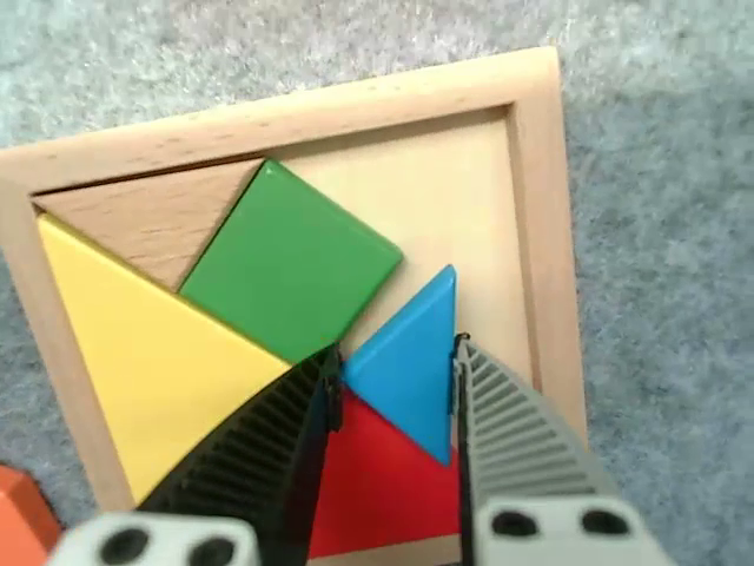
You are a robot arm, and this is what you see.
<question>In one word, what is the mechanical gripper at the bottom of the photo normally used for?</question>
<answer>Grasping</answer>
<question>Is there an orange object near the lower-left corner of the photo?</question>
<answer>Yes, there is.</answer>
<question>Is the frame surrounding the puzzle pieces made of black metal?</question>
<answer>No, it is light-coloured wood.</answer>
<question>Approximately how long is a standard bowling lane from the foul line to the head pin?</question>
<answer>A standard bowling lane measures about 18 metres (60 feet) from the foul line to the head pin.</answer>
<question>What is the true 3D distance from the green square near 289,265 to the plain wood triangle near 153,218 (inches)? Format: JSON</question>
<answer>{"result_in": 1.2}</answer>
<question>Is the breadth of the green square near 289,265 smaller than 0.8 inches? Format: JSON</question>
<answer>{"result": false}</answer>
